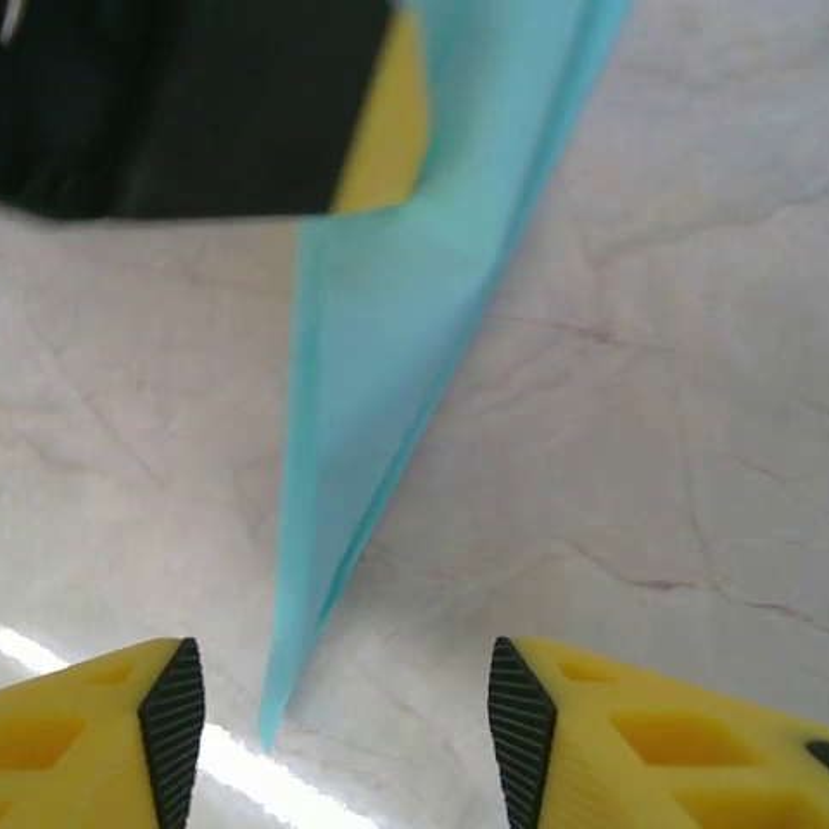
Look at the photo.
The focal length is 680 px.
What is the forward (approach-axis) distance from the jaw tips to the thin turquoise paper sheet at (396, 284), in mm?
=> 82
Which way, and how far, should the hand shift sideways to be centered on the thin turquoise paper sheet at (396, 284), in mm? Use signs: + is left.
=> -12
